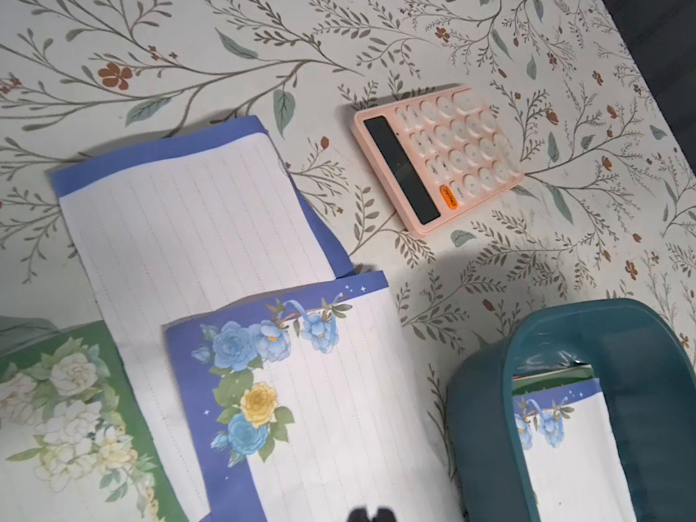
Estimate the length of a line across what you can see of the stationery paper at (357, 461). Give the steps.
Physical size: about 12.3 cm
Opposite edges: (210, 499), (438, 441)
Apparent size = sqrt((438 - 210)^2 + (499 - 441)^2) = 235 px
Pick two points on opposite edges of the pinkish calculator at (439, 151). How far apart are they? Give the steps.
Physical size: about 8.4 cm
Opposite edges: (410, 98), (472, 210)
Apparent size = sqrt((472 - 410)^2 + (210 - 98)^2) = 128 px
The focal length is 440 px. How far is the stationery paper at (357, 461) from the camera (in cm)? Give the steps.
Depth = focal length * physical size / apparent size = 440 * 12.3 / 235 = 23.0 cm
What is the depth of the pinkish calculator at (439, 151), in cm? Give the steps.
Depth = focal length * physical size / apparent size = 440 * 8.4 / 128 = 28.9 cm
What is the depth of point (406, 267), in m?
0.28
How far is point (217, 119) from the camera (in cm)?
25.2
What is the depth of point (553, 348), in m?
0.31
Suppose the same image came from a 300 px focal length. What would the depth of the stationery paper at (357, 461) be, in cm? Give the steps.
Depth = focal length * physical size / apparent size = 300 * 12.3 / 235 = 15.7 cm
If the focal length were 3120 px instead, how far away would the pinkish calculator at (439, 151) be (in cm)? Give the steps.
Depth = focal length * physical size / apparent size = 3120 * 8.4 / 128 = 204.8 cm
